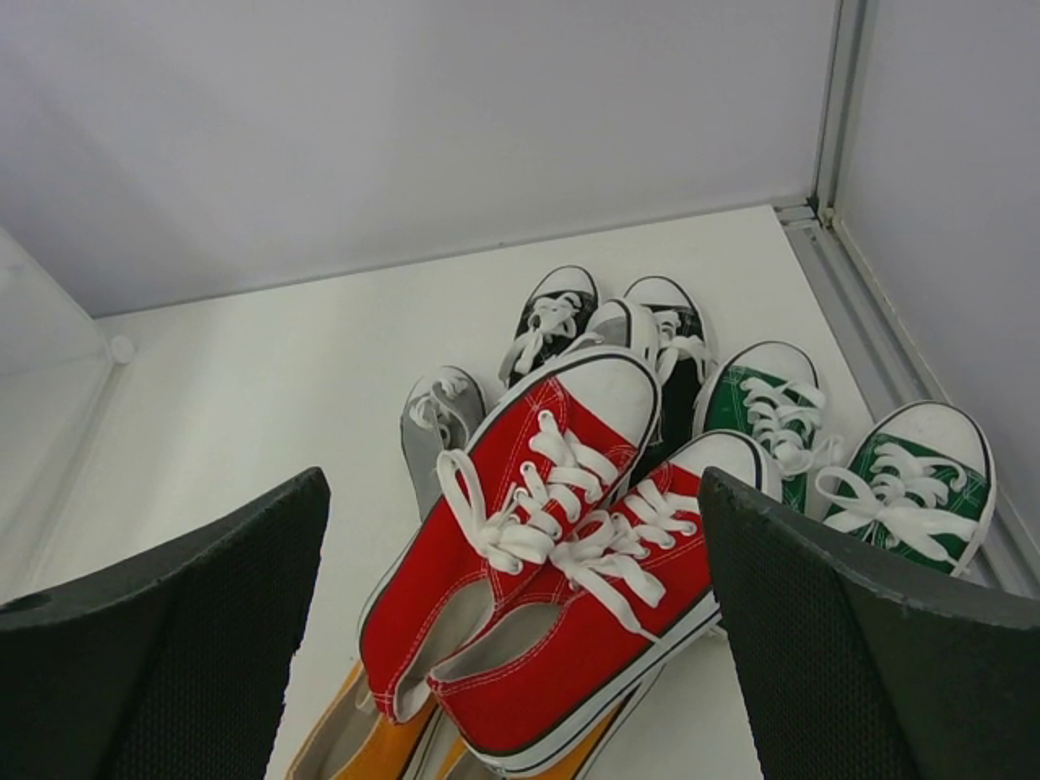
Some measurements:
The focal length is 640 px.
(1) Please, the length of the red shoe located at (569, 431)?
1: 0.24 m
2: 0.13 m
Solution: 1
(2) Estimate the camera's range to the orange shoe located at (351, 746).
1: 0.37 m
2: 0.17 m
Solution: 1
(3) At what distance from the camera does the grey shoe located at (442, 415) appear?
1: 0.93 m
2: 0.29 m
3: 0.16 m
4: 0.52 m
Solution: 4
(4) Kindly provide the distance between the orange shoe located at (351, 746) and the grey shoe located at (442, 415).
1: 0.07 m
2: 0.11 m
3: 0.24 m
4: 0.16 m
Solution: 3
